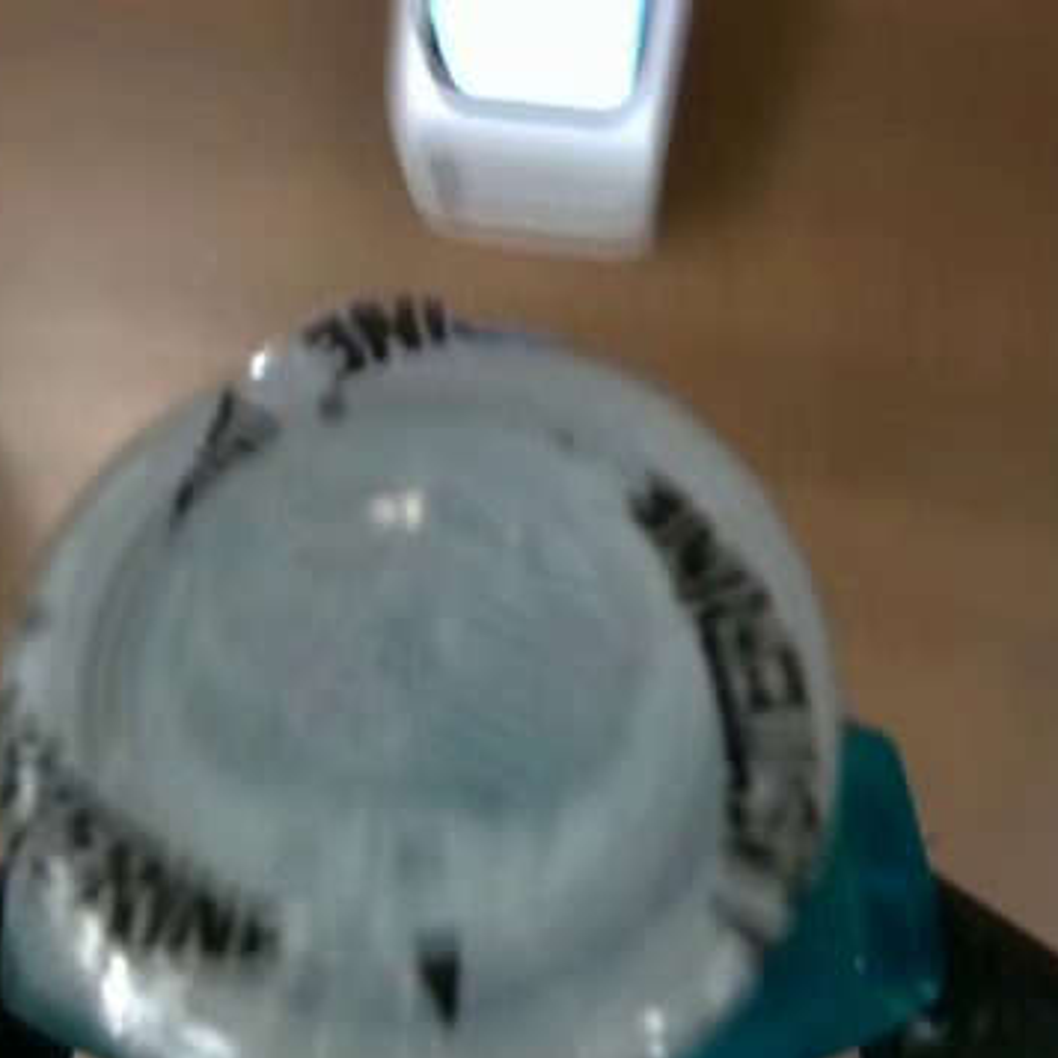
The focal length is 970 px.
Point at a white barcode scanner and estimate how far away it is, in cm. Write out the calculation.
Location: (539, 120)
Edges: (393, 129), (670, 129)
Span in the image = 670 − 393 = 277 px
Actual span ≈ 9.2 cm
Distance = focal length × actual span / span in the image = 970 × 9.2 / 277 = 32.2 cm
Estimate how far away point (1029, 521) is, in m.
0.340
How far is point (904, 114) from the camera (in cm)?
35.6
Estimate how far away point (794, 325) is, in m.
0.358
